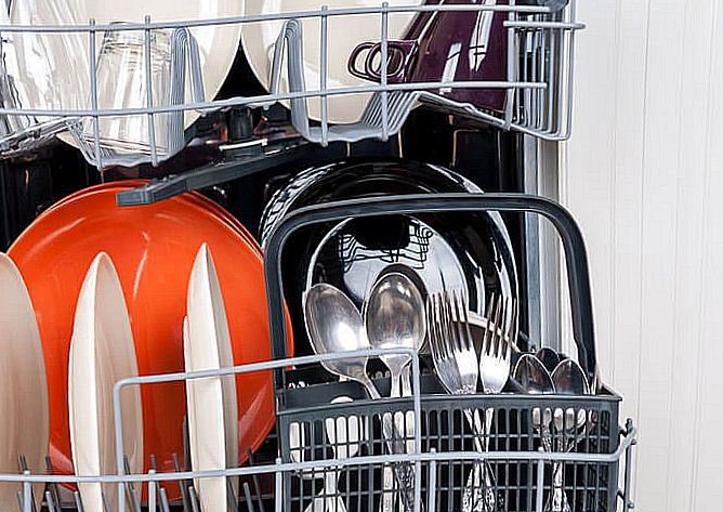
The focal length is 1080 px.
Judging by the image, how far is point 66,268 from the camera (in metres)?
0.93

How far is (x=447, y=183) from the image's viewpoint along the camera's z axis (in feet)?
3.34

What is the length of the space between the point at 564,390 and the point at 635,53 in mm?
519

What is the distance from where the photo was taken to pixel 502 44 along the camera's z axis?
2.63ft

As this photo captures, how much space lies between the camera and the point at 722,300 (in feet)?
3.99

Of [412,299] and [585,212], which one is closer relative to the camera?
[412,299]

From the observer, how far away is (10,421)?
0.77 m

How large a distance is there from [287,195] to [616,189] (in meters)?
0.37

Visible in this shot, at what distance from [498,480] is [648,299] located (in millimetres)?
499

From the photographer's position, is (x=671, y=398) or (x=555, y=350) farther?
(x=671, y=398)

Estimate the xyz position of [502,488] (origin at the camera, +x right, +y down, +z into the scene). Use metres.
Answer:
(0.09, 0.15, 0.71)

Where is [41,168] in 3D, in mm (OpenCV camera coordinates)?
(-298, -82, 991)

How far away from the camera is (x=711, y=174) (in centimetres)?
120

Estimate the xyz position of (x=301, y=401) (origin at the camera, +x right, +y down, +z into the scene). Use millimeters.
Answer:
(-41, 98, 729)

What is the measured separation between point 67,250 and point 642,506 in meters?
0.71

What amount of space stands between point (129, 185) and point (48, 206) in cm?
8

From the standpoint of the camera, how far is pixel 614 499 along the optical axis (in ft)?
2.34

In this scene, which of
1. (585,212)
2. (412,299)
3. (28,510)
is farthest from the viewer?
(585,212)

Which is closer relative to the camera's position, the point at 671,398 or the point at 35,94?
the point at 35,94

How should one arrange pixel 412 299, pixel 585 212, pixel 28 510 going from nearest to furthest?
pixel 28 510 < pixel 412 299 < pixel 585 212

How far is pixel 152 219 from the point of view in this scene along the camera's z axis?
3.15ft

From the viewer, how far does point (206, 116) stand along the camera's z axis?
0.96m

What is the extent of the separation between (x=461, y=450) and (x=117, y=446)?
0.22m
